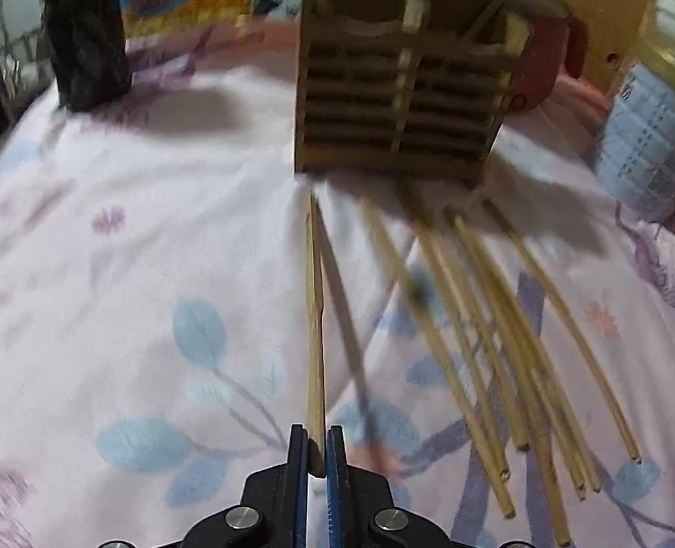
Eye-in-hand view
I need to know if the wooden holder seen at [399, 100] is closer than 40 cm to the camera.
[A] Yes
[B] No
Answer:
[A] Yes
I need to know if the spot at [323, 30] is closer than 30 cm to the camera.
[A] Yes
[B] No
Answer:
[A] Yes
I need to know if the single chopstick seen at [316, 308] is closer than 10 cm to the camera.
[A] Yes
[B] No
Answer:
[B] No
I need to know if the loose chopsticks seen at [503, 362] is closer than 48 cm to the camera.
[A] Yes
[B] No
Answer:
[A] Yes
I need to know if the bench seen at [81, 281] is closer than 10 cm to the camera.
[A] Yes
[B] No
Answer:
[B] No
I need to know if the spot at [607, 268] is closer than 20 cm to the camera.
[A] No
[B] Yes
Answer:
[A] No
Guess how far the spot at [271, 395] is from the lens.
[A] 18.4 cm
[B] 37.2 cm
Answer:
[A] 18.4 cm
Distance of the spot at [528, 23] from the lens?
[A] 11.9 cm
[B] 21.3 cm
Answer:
[B] 21.3 cm
